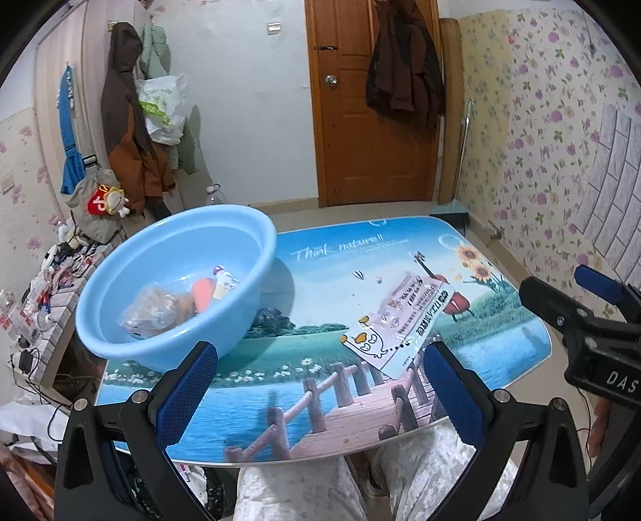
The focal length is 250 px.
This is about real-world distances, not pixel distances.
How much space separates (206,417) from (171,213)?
1.392 meters

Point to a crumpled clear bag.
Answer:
[154,311]

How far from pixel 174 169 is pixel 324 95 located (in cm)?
97.2

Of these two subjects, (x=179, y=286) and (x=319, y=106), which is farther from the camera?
(x=319, y=106)

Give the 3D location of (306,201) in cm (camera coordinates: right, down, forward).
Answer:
(-9.4, -48.8, 169.3)

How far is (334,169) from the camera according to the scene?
5.104 ft

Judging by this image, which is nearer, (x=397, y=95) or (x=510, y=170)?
(x=510, y=170)

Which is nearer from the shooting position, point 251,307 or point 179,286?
point 251,307

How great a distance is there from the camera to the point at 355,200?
5.655 feet

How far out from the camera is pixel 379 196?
1.718 meters

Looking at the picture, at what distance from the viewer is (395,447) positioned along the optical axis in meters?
0.227

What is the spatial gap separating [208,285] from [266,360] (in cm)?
12.4

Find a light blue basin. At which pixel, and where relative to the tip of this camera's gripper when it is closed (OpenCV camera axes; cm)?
(176, 281), offset (-21.4, -2.0, 19.5)

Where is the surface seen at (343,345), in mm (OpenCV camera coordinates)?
(25, 77, 244)

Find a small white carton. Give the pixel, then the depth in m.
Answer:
(225, 283), 0.265 m

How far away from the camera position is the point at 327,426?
179 millimetres

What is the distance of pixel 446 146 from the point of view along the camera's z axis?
1.387 meters

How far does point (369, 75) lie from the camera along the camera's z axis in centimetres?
111.0

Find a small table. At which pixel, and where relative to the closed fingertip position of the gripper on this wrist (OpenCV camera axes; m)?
(501,333), offset (0.218, 0.040, 0.098)

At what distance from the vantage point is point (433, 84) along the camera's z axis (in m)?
1.026

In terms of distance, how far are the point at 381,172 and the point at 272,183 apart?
0.768 meters
